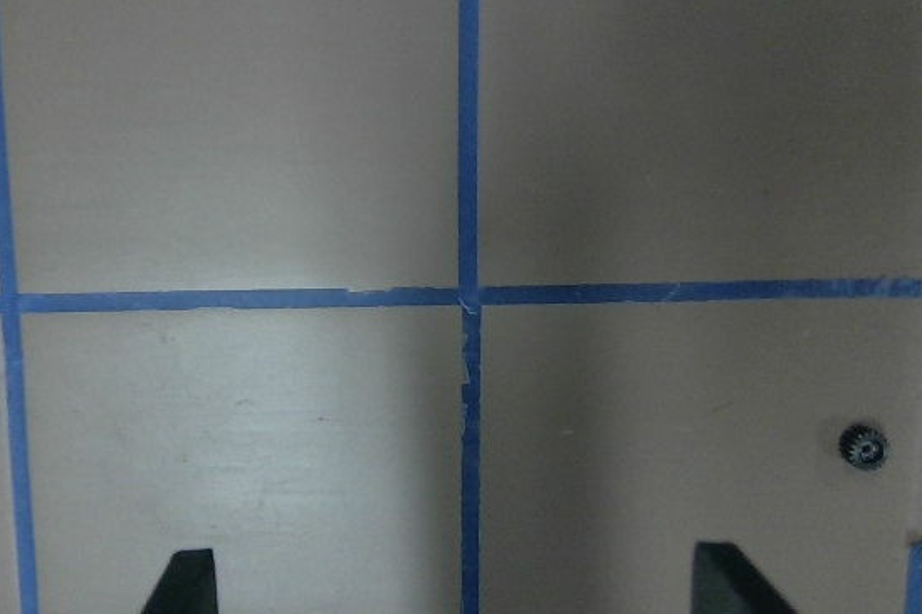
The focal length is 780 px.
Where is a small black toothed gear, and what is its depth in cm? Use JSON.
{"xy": [864, 445], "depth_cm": 40.7}
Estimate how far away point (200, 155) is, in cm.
39.8
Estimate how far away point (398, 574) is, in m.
0.425
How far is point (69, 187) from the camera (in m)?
0.401
